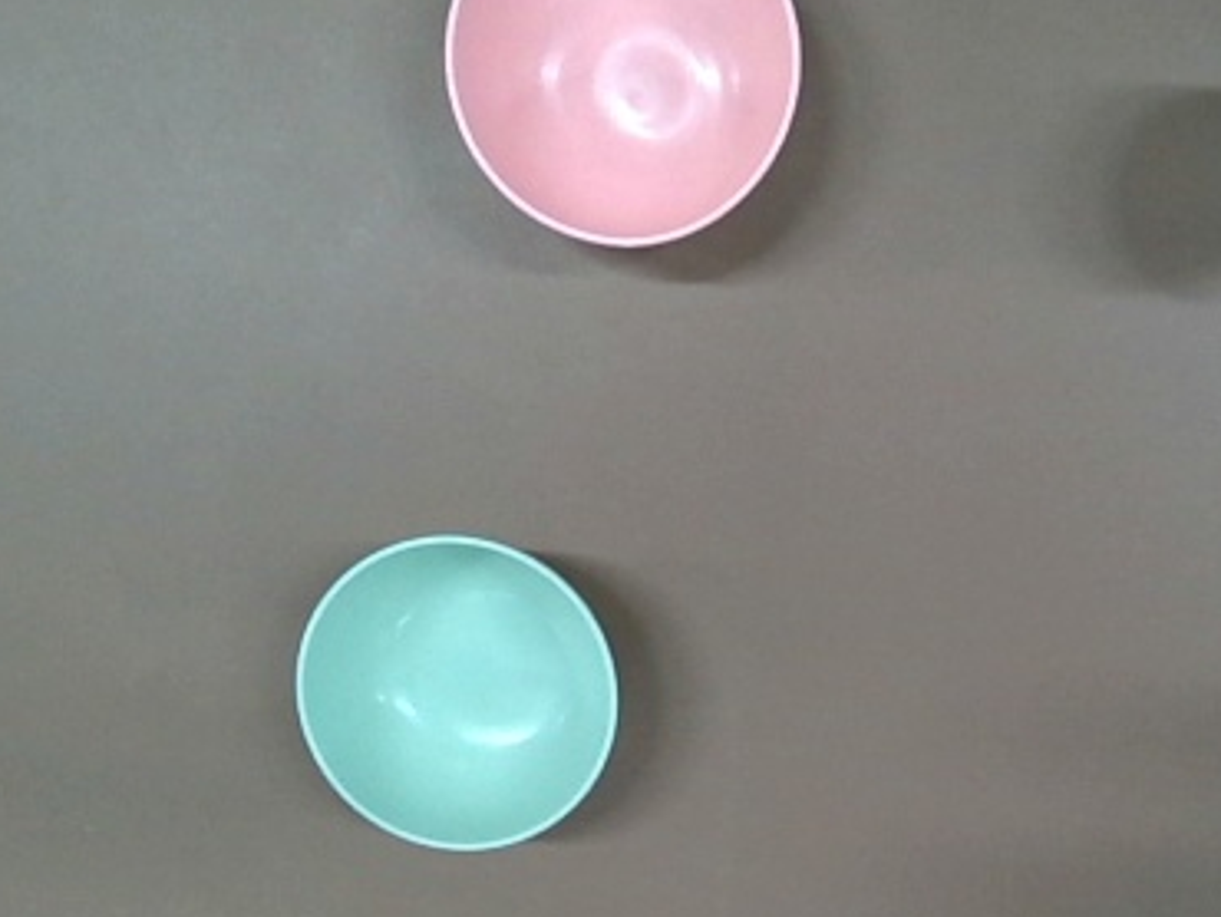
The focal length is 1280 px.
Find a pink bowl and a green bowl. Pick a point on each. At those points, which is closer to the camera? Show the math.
Pink bowl: pixel (625, 57), depth ≈ 52.3 cm
Green bowl: pixel (457, 667), depth ≈ 57.7 cm
Comparison: 52.3 < 57.7
Answer: pink bowl
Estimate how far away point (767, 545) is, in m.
0.573
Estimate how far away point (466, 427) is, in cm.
56.7
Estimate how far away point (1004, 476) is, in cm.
56.4
